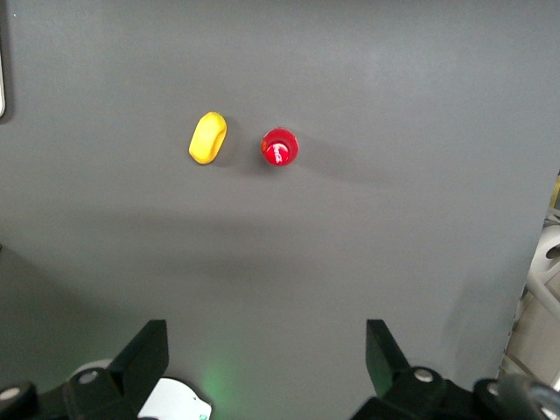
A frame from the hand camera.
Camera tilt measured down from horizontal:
75 degrees
